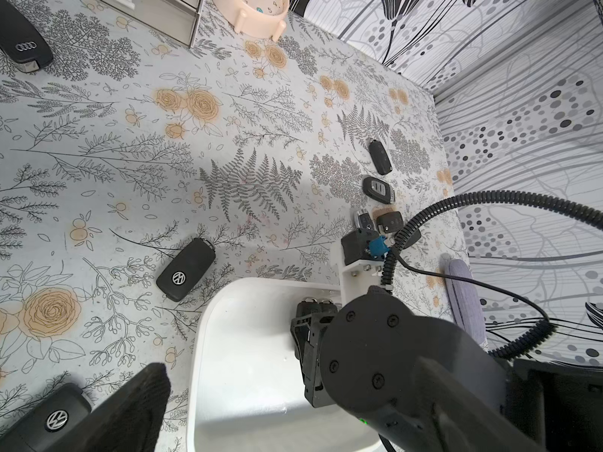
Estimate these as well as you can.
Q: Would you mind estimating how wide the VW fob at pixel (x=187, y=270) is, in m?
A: 0.034
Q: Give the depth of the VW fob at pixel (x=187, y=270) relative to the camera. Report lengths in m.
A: 0.266
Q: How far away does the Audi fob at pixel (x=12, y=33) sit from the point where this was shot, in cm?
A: 23.1
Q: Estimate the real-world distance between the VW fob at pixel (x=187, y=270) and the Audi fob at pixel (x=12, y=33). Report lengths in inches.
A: 10.1
